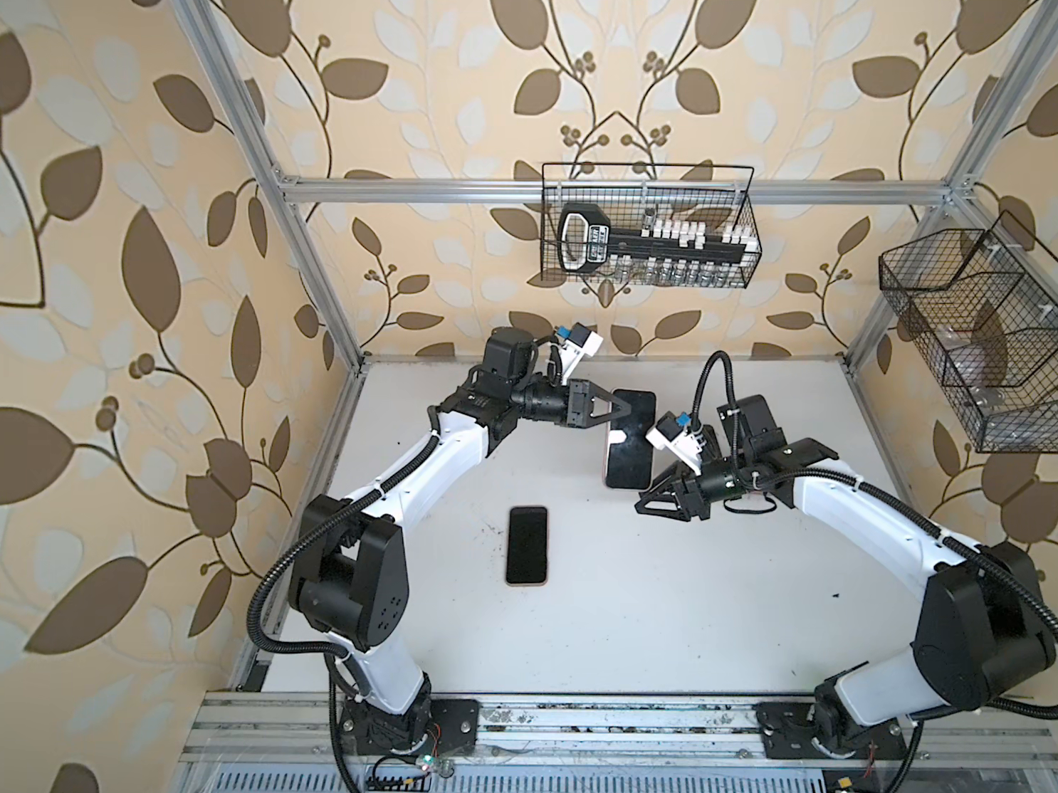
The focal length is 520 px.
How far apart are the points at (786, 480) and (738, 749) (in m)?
0.423
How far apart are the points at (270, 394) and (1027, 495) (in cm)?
125.8
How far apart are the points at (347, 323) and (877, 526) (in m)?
1.102
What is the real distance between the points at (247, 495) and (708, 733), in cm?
82.2
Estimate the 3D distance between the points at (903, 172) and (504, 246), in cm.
72.7
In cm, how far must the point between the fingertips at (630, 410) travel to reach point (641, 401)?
2.2
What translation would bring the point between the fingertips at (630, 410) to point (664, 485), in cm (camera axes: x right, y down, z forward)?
4.4, 10.5, -3.0
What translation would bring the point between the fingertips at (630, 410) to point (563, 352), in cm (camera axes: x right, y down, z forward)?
-9.6, -8.2, -1.4
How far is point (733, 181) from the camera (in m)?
0.926
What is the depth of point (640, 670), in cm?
80.8
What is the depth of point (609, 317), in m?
1.172
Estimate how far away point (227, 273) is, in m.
0.830
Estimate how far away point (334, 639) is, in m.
0.522
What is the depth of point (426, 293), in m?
1.125
